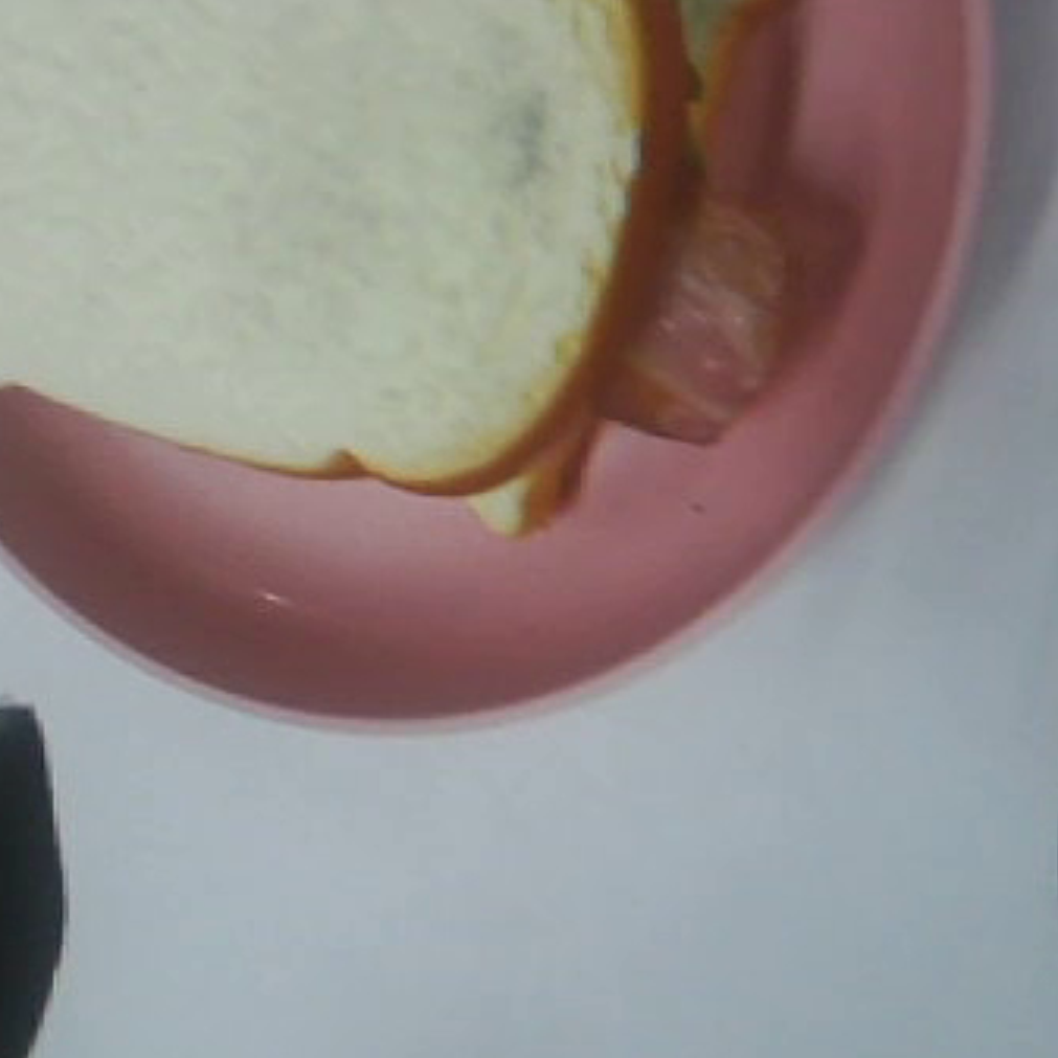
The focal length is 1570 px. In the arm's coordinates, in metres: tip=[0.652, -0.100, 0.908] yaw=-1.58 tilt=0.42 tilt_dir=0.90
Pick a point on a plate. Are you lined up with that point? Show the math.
Plate: at (296, 598)
Going straight down, the gripper lands at: (793, 500)
Error right in the image ≈ -0.095 m
Error up in the image ≈ -0.028 m
Image right, in the arm's axes = (cos(yaw), sin(yaw)) = (cos(-1.58), sin(-1.58)) = (-0.009, -1.000)
Image up, in the arm's axes = (-sin(yaw), cos(yaw)) = (1.000, -0.009)
Move = error right × image right + error up × image up = -0.095 × (-0.009, -1.000) + (-0.028) × (1.000, -0.009) = (-0.027, 0.095) m
Goal = tip + move = (0.652, -0.100) + (-0.027, 0.095) = (0.625, -0.005) m
Length of the move = √((-0.027)² + 0.095²) = 0.099 m
Lined up (within 0.02 m)? 0.099 ≥ 0.02, so no
